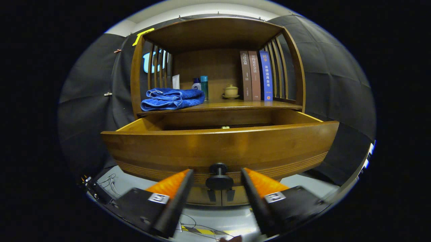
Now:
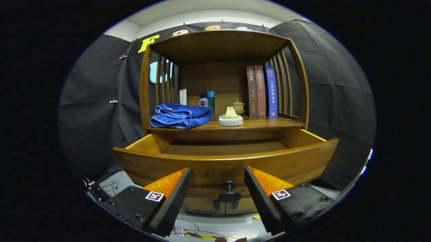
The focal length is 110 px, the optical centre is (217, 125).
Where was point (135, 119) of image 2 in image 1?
[129, 110]
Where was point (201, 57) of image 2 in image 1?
[194, 44]
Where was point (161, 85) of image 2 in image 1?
[153, 74]
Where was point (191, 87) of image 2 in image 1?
[184, 74]
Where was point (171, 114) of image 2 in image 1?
[161, 96]
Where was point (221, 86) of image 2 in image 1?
[214, 72]
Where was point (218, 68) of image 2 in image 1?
[212, 55]
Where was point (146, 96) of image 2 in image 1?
[137, 81]
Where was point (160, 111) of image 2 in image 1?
[151, 94]
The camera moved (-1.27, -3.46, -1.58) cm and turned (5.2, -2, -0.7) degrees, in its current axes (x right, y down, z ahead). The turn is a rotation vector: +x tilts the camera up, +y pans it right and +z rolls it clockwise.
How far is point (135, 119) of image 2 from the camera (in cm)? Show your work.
Same point in image 1: (129, 110)
Lens distortion: too large to triangulate
Depth ~ 96.8 cm
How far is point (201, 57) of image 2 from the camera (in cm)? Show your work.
Same point in image 1: (194, 44)
Lens distortion: too large to triangulate
Depth ~ 47.8 cm
